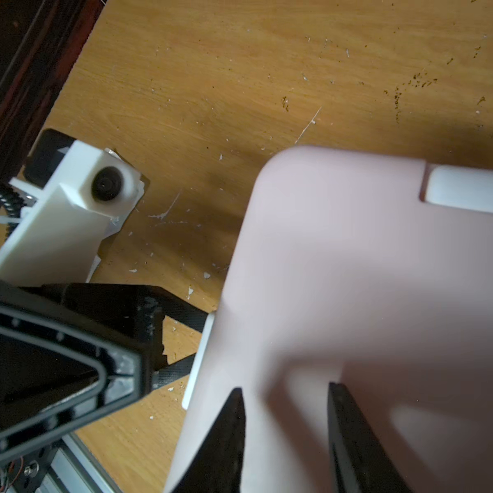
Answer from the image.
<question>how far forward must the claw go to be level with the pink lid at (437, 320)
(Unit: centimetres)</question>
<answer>approx. 0.8 cm</answer>
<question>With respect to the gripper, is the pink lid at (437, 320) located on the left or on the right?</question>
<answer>right</answer>
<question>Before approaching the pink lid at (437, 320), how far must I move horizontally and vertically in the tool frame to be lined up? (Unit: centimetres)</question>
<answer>right: 5.0 cm / up: 2.7 cm</answer>
